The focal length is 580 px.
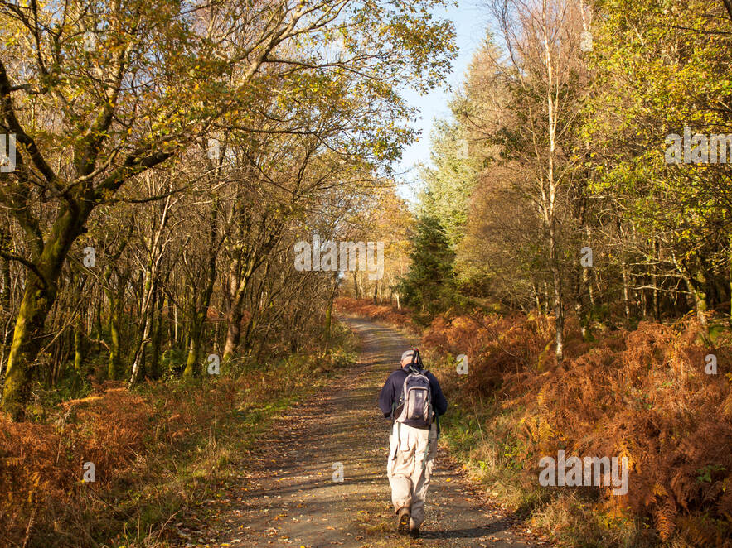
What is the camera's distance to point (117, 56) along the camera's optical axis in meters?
8.45

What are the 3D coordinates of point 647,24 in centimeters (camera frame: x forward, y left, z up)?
(1367, -636, 565)

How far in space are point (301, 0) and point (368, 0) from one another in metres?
1.75

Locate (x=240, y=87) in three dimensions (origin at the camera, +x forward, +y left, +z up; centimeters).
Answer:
(958, 208, 308)

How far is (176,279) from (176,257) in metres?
3.61

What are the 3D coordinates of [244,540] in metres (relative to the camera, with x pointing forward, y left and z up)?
(6.19, 1.34, -2.94)

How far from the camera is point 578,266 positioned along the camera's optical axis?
818 inches

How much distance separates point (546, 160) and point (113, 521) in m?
14.2

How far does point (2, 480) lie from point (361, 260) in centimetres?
3050

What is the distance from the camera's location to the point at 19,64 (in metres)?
11.1

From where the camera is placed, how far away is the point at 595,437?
7447 mm

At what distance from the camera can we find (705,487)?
596 centimetres

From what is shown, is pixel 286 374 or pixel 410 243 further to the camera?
pixel 410 243

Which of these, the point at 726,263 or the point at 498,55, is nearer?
the point at 726,263

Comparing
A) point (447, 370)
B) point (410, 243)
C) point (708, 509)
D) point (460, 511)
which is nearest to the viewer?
point (708, 509)

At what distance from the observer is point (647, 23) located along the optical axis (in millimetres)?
13675

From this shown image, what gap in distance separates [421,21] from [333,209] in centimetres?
1128

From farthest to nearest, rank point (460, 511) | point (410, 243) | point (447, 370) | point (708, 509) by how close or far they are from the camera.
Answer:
point (410, 243) → point (447, 370) → point (460, 511) → point (708, 509)

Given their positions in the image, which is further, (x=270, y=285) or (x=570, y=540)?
(x=270, y=285)

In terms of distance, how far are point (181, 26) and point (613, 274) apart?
62.9 ft

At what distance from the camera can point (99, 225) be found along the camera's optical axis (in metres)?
14.5

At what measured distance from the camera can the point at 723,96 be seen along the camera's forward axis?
10.7 m

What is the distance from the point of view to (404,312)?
48.3 metres
